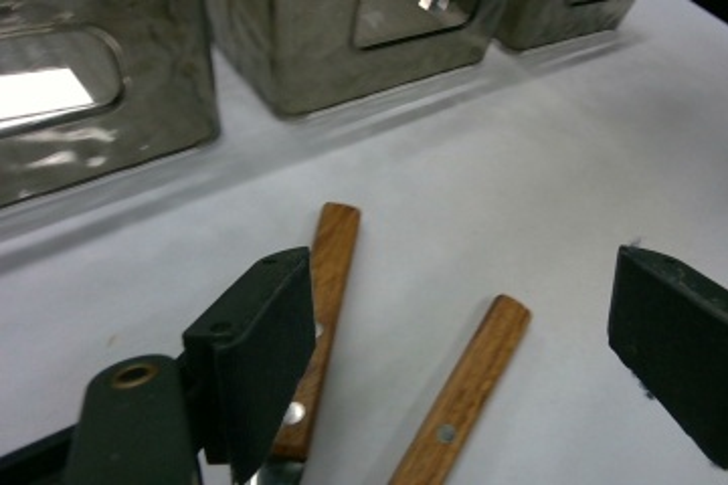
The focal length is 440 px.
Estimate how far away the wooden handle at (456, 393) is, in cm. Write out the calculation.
Physical size ≈ 1.4 cm
Edge pixels: (443, 386), (480, 407)
Size in pixels = √((480 - 443)² + (407 - 386)²) = 43 px
Distance = focal length · physical size / size in pixels = 440 · 1.4 / 43 = 14.3 cm
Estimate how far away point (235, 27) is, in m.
0.199
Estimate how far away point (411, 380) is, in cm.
15.5
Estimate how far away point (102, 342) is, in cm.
13.6
